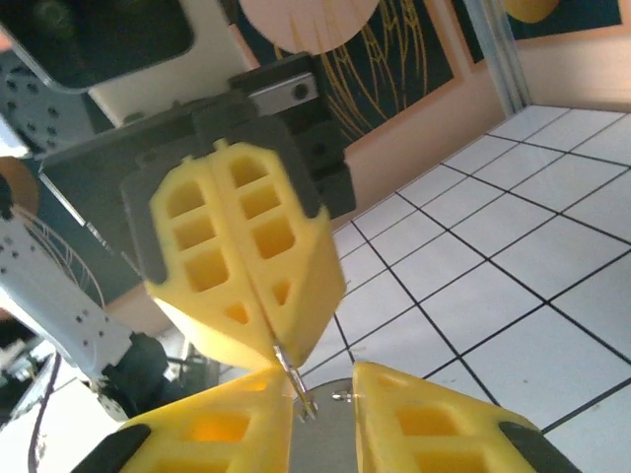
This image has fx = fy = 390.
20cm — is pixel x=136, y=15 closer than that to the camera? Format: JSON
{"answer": true}
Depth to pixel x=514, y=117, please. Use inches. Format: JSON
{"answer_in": 28.4}
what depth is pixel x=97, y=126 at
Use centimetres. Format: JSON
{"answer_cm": 20.2}
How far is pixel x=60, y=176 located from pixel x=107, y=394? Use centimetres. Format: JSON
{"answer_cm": 40.9}
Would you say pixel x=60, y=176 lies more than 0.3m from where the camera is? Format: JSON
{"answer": false}
